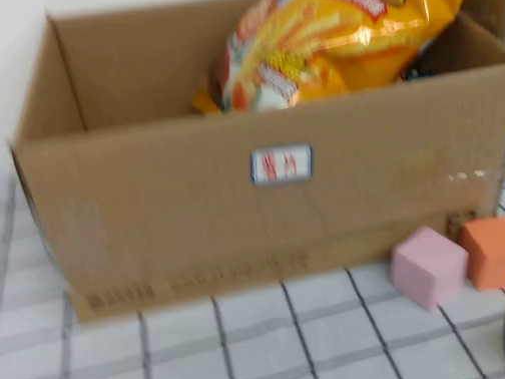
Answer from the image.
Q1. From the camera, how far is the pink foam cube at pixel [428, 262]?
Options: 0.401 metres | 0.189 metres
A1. 0.401 metres

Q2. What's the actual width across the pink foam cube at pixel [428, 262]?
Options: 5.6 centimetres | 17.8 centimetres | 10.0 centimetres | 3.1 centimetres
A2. 5.6 centimetres

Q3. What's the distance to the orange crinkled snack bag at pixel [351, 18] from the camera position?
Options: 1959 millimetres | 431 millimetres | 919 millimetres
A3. 431 millimetres

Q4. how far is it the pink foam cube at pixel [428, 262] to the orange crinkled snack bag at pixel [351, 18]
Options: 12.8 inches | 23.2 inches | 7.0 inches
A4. 7.0 inches

